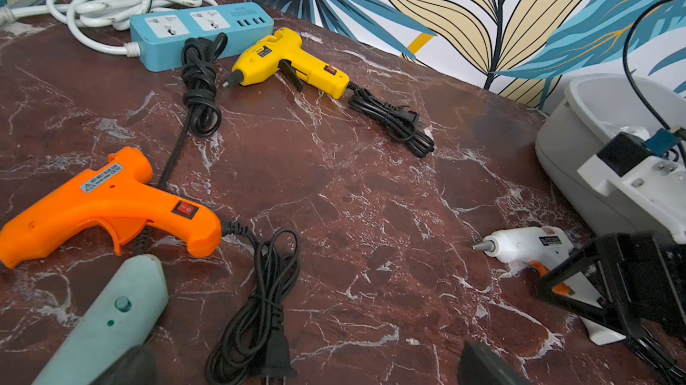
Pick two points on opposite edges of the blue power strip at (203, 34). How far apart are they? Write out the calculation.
Real span ≈ 15.4 cm
Edge pixels: (138, 44), (273, 25)
Span in pixels = √((273 - 138)² + (44 - 25)²) = 136 px
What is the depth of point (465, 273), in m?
0.301
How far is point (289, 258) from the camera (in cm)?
24.8
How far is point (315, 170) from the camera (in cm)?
32.1
